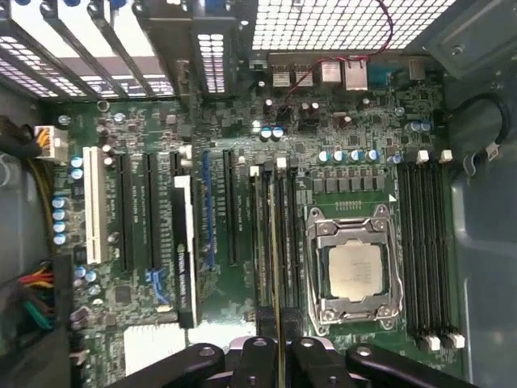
Query: How wide should I open the fingers to get around the square CPU socket? Say it as you would aloud.
Result: four centimetres
